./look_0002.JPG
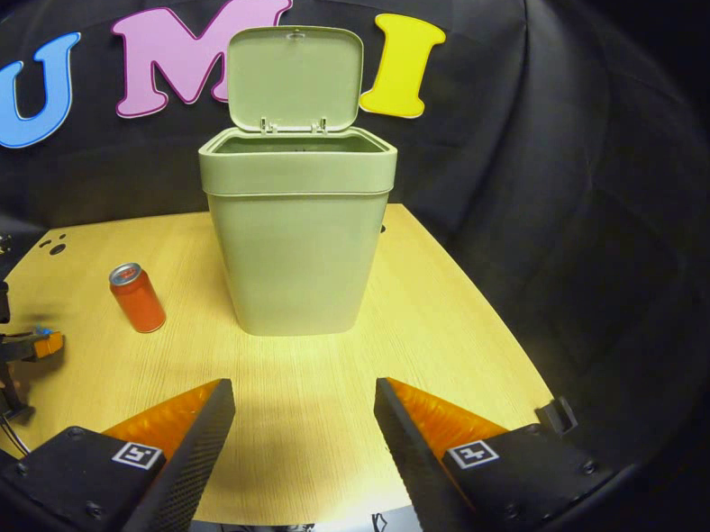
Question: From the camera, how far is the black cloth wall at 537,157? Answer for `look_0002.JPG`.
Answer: 0.617 m

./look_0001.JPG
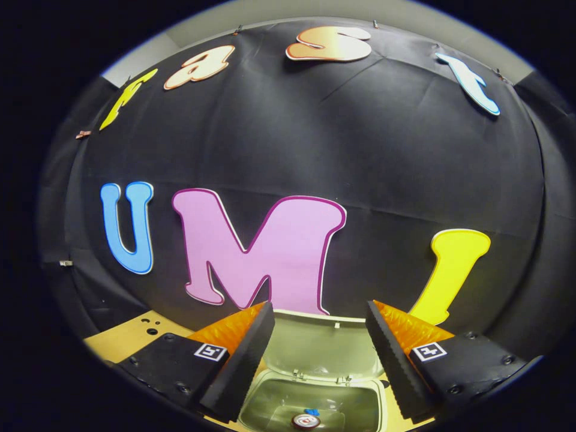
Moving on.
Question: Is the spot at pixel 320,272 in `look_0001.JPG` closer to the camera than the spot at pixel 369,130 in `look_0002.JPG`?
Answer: yes

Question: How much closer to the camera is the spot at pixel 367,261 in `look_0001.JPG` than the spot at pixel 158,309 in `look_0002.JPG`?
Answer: 0.058 m

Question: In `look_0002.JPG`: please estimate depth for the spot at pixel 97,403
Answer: 0.222 m

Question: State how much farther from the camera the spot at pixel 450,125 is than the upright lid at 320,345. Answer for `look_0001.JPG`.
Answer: 0.057 m

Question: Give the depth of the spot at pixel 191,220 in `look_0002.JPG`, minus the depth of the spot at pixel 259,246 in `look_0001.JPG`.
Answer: 0.317 m

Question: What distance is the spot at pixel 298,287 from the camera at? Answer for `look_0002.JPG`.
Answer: 0.330 m

